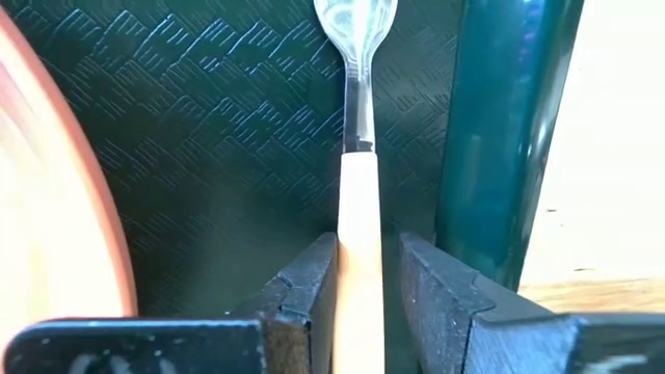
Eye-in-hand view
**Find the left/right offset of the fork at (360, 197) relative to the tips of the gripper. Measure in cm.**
Left: 0.4 centimetres

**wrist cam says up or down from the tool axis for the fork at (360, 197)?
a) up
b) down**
a) up

